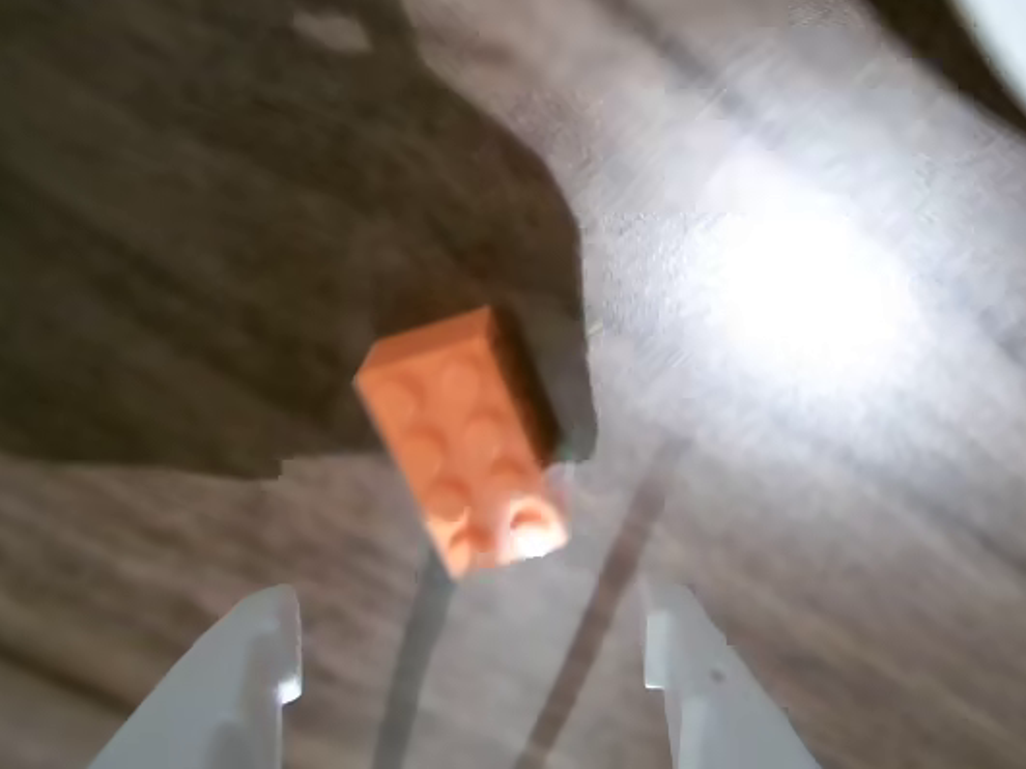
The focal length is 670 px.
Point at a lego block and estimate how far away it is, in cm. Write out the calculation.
Position in the image: (462, 439)
Edge pixels: (421, 326), (522, 559)
Size in the image = sqrt((522 - 421)**2 + (559 - 326)**2) = 254 px
Actual size ~ 3.4 cm
Depth = focal length * actual size / size in the image = 670 * 3.4 / 254 = 9.0 cm
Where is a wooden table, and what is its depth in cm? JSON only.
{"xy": [893, 482], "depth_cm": 10.9}
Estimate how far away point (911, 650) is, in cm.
12.4
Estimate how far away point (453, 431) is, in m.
0.086
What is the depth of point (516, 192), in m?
0.087
